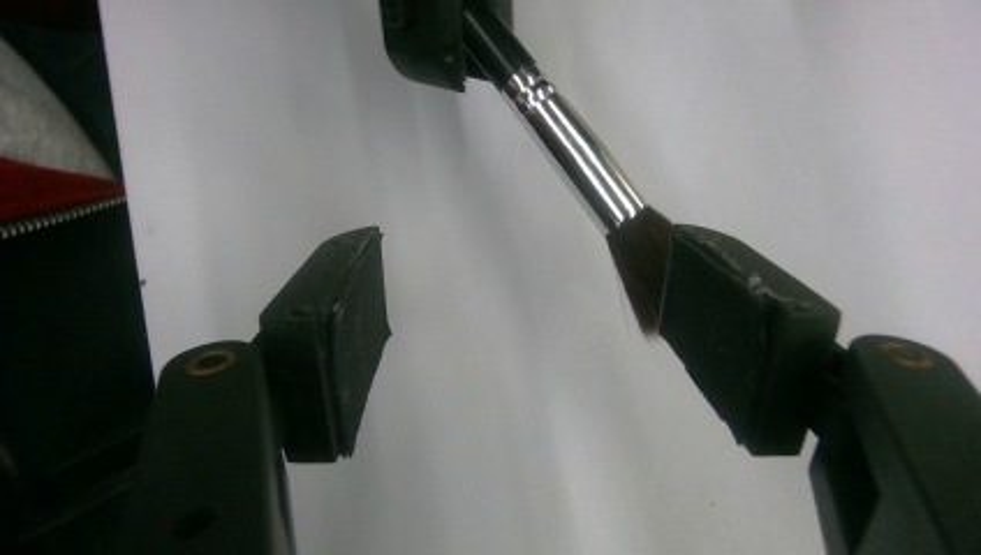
Quick check: width of the silver ferrule? -> 0.4 in
